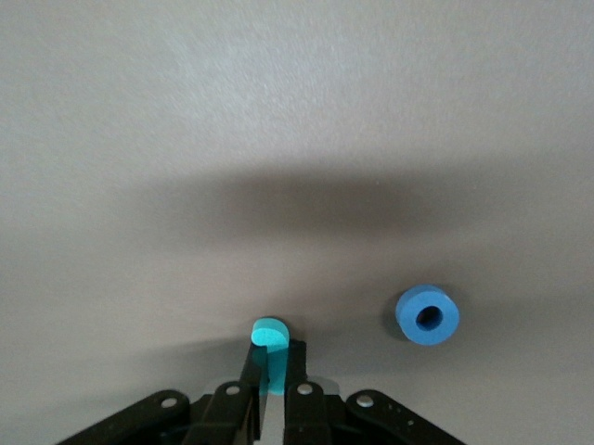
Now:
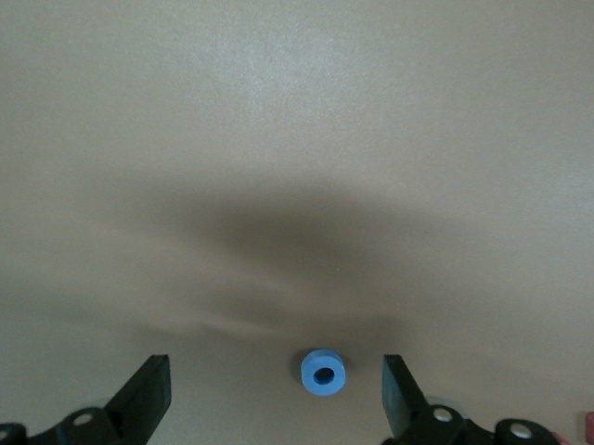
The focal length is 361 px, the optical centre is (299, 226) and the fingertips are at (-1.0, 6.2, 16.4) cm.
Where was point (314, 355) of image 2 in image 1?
[405, 298]
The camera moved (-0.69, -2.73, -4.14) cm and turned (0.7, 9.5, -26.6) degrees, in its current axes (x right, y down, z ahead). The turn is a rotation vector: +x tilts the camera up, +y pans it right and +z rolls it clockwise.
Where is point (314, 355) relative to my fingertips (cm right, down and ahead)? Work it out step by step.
In image 1: (405, 298)
Lens distortion: small
Without the rotation = (405, 298) rotated by (-0.7, -9.5, 26.6) degrees = (302, 326)
Disparity in y = 326 - 355 = -29 px
Pixels from centre = 326 - 226 = 100 px
Depth = (focal length * move down - pixels from centre * move ahead) / disparity = (361 * (-2.73) - 100 * (-4.14)) / (-29) = (-985.53 - (-414)) / (-29) = -571.53 / (-29) = 19.7 cm
Right of the camera = (x - centre x) * depth / focal length = (314 - 299) * 19.7 / 361 = 0.8 cm
Down from the camera = (y - centre y) * depth / focal length = (355 - 226) * 19.7 / 361 = 7.0 cm
From the fingertips = (right, down, depth) - fingertips = (0.8, 7.0, 19.7) - (-1.0, 6.2, 16.4) = (1.8, 0.8, 3.3) cm
Between the fingers? no
